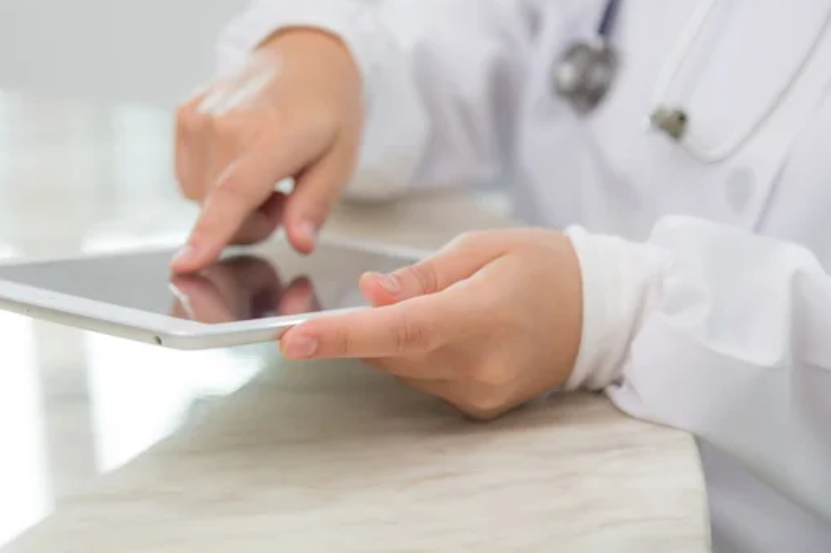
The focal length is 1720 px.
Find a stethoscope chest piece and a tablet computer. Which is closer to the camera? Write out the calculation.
Stethoscope chest piece: pixel (586, 73), depth ≈ 105.1 cm
Tablet computer: pixel (168, 296), depth ≈ 71.9 cm
Compare the depths: 71.9 < 105.1
Closer to the camera: tablet computer
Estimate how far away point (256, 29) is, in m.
1.055
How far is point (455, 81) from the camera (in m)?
1.197
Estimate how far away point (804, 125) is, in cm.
87.2
